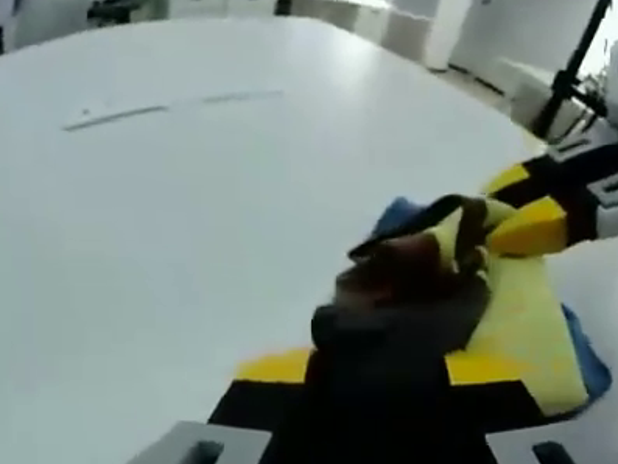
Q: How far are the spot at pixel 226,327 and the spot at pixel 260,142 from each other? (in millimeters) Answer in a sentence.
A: Measured in 3D, the distance from the spot at pixel 226,327 to the spot at pixel 260,142 is 195 millimeters.
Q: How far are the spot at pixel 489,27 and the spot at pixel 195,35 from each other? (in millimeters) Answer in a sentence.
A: Measured in 3D, the distance from the spot at pixel 489,27 to the spot at pixel 195,35 is 4876 millimeters.
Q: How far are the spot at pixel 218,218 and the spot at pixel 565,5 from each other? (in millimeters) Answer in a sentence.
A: Measured in 3D, the distance from the spot at pixel 218,218 to the spot at pixel 565,5 is 5078 millimeters.
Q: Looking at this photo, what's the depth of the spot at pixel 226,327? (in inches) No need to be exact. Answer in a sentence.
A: The spot at pixel 226,327 lies at roughly 7 inches from the camera.
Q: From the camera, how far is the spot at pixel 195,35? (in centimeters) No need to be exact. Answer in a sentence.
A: From the viewpoint of this photo, the spot at pixel 195,35 is 59 centimeters away.
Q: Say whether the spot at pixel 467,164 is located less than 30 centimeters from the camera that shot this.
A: nope
